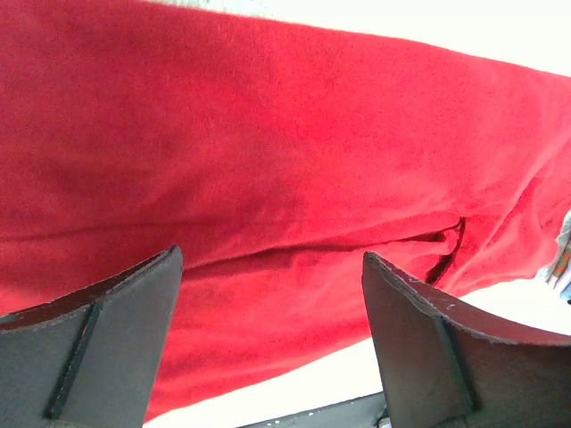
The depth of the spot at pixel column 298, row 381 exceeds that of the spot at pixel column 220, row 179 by 173 millimetres.
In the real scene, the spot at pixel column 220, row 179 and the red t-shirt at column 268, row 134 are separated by 29 millimetres, point to point.
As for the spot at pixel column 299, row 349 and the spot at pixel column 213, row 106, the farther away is the spot at pixel column 299, row 349.
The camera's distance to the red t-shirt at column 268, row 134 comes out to 155 millimetres.
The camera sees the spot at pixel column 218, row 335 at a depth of 215 millimetres.
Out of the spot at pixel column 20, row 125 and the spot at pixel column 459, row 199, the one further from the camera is the spot at pixel column 459, row 199.
